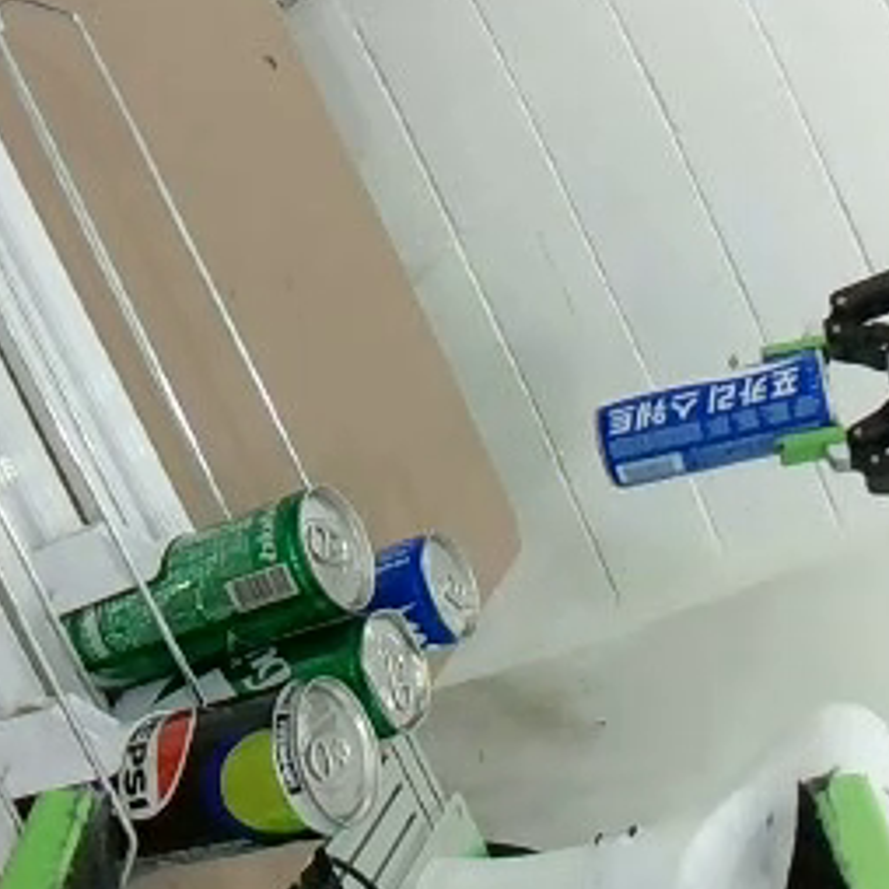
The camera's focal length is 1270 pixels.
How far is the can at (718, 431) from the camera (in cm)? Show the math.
Physical span ≈ 4.9 cm
Endpoints: (705, 379), (728, 467)
Span in pixels = sqrt((728 - 705)^2 + (467 - 379)^2) = 91 px
Distance from the camera = focal length * physical span / span in pixels = 1270 * 4.9 / 91 = 68.4 cm
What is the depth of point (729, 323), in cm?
174.5
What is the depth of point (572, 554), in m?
1.94
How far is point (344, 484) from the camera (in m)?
0.82
